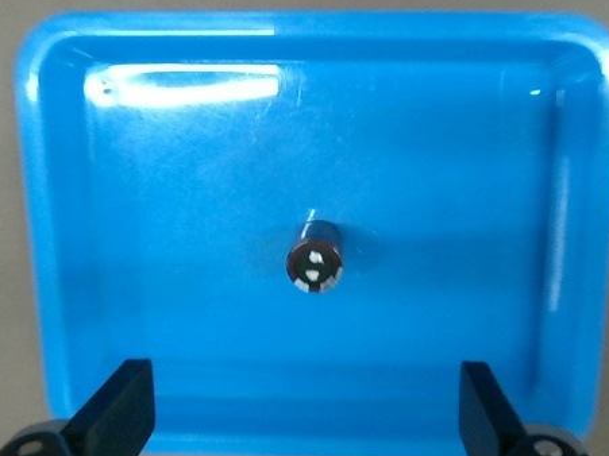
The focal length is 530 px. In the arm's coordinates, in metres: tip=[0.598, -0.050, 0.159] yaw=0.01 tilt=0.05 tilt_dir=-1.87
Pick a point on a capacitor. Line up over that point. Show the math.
Capacitor: pixel (315, 263)
Spot straight below the gripper: (323, 277)
Gap right in the image ≈ -0.005 m
Gap up in the image ≈ 0.008 m
Image right, in the arm's axes = (cos(yaw), sin(yaw)) = (cos(0.01), sin(0.01)) = (1.000, 0.010)
Image up, in the arm's axes = (-sin(yaw), cos(yaw)) = (-0.010, 1.000)
Move = gap right × image right + gap up × image up = -0.005 × (1.000, 0.010) + 0.008 × (-0.010, 1.000) = (-0.005, 0.008) m
Goal = tip + move = (0.598, -0.050) + (-0.005, 0.008) = (0.593, -0.042) m
Length of the move = √((-0.005)² + 0.008²) = 0.009 m
Lined up already (within 0.02 m)? 0.009 < 0.02, so yes
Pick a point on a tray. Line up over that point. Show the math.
Tray: pixel (53, 267)
Spot straight below the gripper: (323, 277)
Gap right in the image ≈ -0.159 m
Gap up in the image ≈ 0.004 m
Image right, in the arm's axes = (cos(yaw), sin(yaw)) = (cos(0.01), sin(0.01)) = (1.000, 0.010)
Image up, in the arm's axes = (-sin(yaw), cos(yaw)) = (-0.010, 1.000)
Move = gap right × image right + gap up × image up = -0.159 × (1.000, 0.010) + 0.004 × (-0.010, 1.000) = (-0.159, 0.002) m
Goal = tip + move = (0.598, -0.050) + (-0.159, 0.002) = (0.439, -0.048) m
Length of the move = √((-0.159)² + 0.002²) = 0.159 m
Lined up already (within 0.02 m)? 0.159 ≥ 0.02, so no
